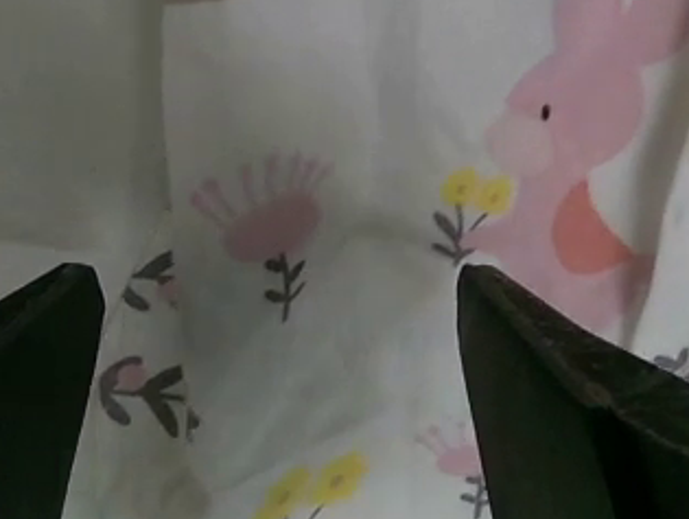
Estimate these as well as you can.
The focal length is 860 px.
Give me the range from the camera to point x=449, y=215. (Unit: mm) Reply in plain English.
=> Depth: 157 millimeters.
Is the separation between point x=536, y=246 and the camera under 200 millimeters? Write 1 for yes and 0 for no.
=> 1
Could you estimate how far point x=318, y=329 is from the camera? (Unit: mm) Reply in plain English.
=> I'd estimate 164 millimeters.
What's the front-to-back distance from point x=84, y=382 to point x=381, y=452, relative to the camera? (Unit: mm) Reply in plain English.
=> About 39 millimeters further away.
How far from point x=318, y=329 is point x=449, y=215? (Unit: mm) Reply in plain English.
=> Estimated: 33 millimeters.
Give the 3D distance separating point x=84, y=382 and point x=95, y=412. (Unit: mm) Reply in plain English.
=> I get 30 millimeters.
